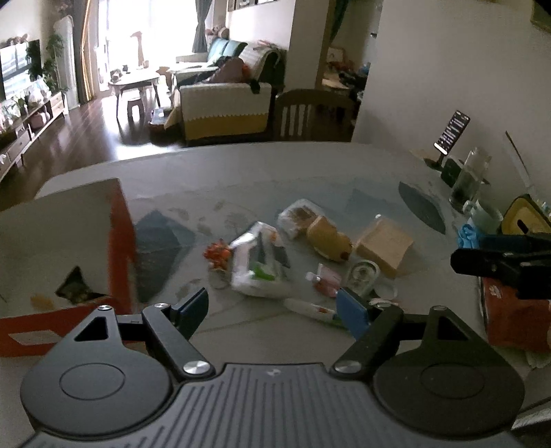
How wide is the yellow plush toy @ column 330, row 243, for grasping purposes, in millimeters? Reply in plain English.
From the image, the width of the yellow plush toy @ column 330, row 243 is estimated at 43 millimeters.

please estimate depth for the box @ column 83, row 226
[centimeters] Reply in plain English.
In camera coordinates, the box @ column 83, row 226 has a depth of 33.2 centimeters.

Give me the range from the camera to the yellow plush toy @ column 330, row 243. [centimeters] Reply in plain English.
In this image, the depth of the yellow plush toy @ column 330, row 243 is roughly 37.2 centimeters.

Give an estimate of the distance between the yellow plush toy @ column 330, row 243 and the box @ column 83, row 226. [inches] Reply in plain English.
The distance from the yellow plush toy @ column 330, row 243 to the box @ column 83, row 226 is 15.4 inches.

